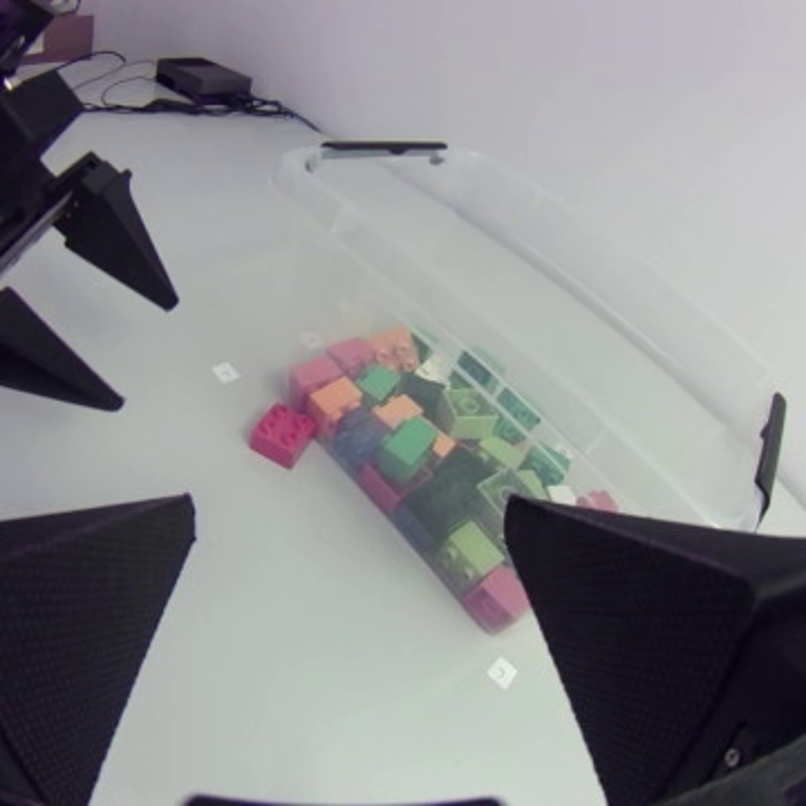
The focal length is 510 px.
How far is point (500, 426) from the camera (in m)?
0.205
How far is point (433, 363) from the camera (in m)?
0.225
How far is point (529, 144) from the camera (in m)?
0.602
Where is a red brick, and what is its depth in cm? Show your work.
Position in the image: (276, 433)
Opposite edges: (267, 457), (298, 410)
Apparent size = sqrt((298 - 267)**2 + (457 - 410)**2) = 56 px
Actual size ~ 3.8 cm
Depth = focal length * actual size / apparent size = 510 * 3.8 / 56 = 34.6 cm
